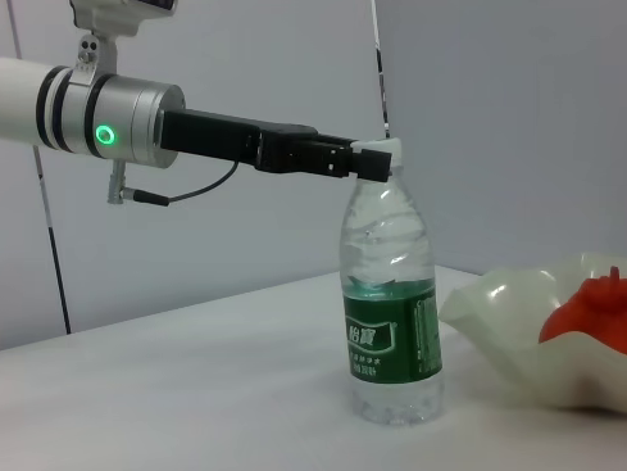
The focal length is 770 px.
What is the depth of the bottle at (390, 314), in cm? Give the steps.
Physical size: about 17.6 cm
Edges: (377, 141), (399, 424)
Size in the image = sqrt((399 - 377)^2 + (424 - 141)^2) = 284 px
Depth = focal length * physical size / size in the image = 770 * 17.6 / 284 = 47.7 cm
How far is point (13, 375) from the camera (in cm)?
69.4
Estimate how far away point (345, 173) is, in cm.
48.0
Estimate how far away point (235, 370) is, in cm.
63.2
